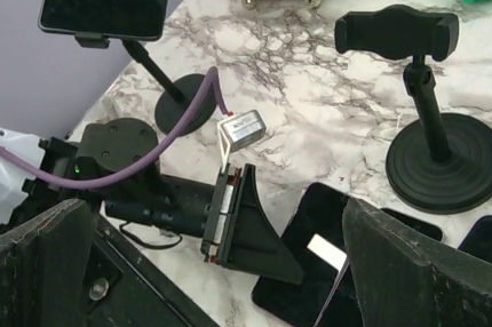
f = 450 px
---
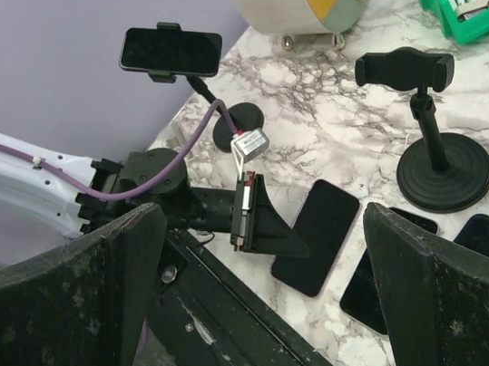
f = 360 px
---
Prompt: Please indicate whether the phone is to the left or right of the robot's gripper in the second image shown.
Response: Right.

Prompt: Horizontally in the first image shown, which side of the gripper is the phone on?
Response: Left.

